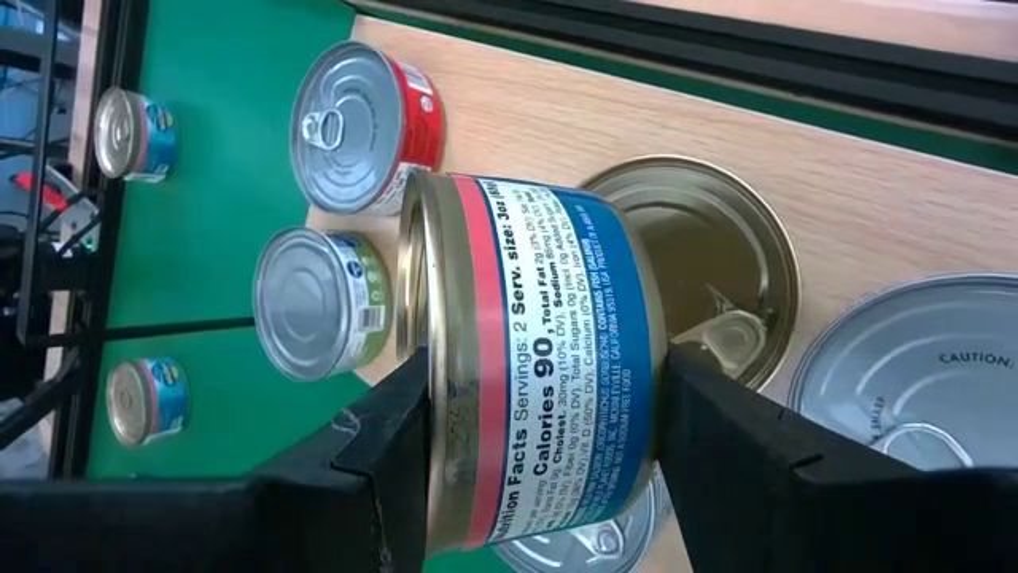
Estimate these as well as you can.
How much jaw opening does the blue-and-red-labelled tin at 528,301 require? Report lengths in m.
0.044 metres
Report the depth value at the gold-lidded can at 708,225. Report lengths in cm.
17.9 centimetres
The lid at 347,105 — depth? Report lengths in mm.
260 millimetres
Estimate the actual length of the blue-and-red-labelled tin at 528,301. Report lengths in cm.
7.1 centimetres
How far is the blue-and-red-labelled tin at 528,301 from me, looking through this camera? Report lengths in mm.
90 millimetres
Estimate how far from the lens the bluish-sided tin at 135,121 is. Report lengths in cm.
48.0 centimetres
